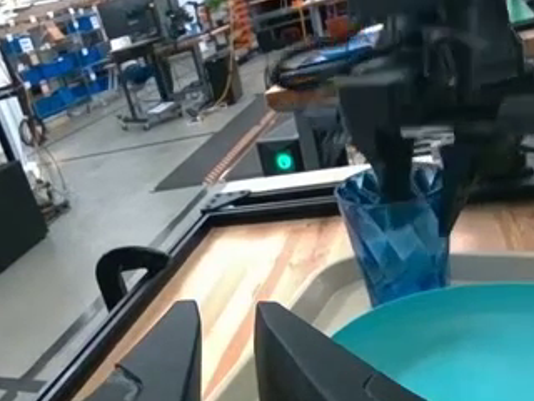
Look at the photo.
Input: What is the Euclidean distance from the gripper fingertips to the dark blue cup? Roughly is fine. Reply in plain English.
Output: The dark blue cup sits 0.35 m from the gripper's fingertips.
